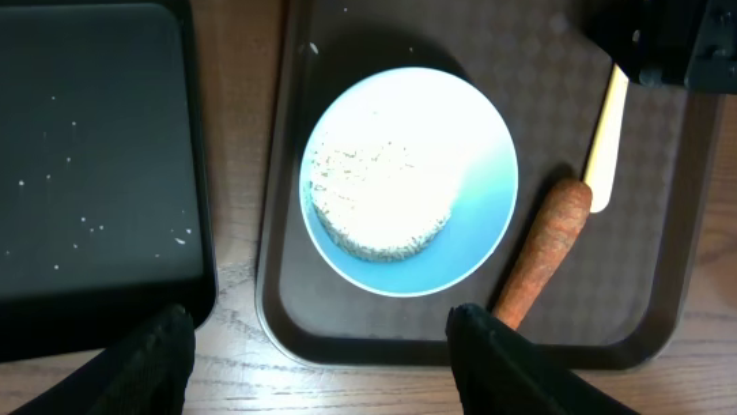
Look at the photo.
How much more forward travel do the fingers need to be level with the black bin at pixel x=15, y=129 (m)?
0.151 metres.
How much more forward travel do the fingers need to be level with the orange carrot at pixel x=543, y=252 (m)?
0.154 metres.
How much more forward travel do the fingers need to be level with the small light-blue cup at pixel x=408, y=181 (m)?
0.166 metres.
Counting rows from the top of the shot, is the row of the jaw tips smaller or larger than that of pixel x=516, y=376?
Smaller.
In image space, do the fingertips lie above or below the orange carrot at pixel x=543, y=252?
Below.
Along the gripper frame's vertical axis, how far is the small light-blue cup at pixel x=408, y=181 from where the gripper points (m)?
0.051 metres down.
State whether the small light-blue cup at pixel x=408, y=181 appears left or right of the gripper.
Right.
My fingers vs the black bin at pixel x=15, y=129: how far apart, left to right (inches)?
6.4 inches to the left.
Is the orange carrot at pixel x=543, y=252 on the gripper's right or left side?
Right.
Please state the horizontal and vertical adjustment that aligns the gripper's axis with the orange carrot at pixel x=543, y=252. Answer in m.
0.141 metres to the right and 0.094 metres down.
